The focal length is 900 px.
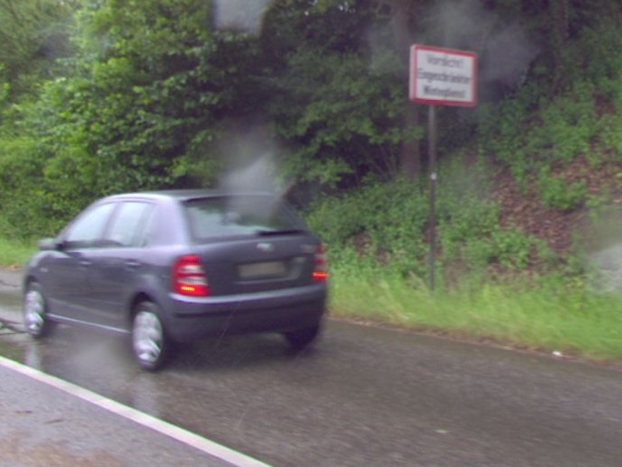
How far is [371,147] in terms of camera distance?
16149 millimetres

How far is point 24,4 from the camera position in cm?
2892

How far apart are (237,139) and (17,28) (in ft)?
38.5

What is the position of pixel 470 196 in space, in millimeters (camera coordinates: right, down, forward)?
(2564, -569, 14238)

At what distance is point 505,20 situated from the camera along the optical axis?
17.6 meters

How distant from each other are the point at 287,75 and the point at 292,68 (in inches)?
123

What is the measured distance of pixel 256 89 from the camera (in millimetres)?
16213

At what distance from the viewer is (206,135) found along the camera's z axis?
51.8ft

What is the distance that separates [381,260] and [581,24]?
13.9 m

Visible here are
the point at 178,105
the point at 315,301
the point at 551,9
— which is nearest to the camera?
the point at 315,301

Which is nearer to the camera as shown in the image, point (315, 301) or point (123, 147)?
point (315, 301)

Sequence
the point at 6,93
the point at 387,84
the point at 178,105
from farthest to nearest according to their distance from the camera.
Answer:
the point at 6,93
the point at 178,105
the point at 387,84

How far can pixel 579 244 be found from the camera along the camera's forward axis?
37.3ft

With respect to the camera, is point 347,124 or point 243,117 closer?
point 347,124

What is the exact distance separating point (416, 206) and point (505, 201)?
1.48 m

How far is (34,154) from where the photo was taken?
20498 millimetres

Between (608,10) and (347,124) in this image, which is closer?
(347,124)

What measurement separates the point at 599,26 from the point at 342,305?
14952 millimetres

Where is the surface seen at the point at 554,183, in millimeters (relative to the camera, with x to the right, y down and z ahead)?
(3515, -686, 12644)

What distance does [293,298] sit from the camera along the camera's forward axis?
6.82 metres

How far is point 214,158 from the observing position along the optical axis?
54.4 ft

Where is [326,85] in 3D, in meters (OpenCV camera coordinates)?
(0.31, -2.71, 17.00)

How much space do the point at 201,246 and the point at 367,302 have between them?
130cm
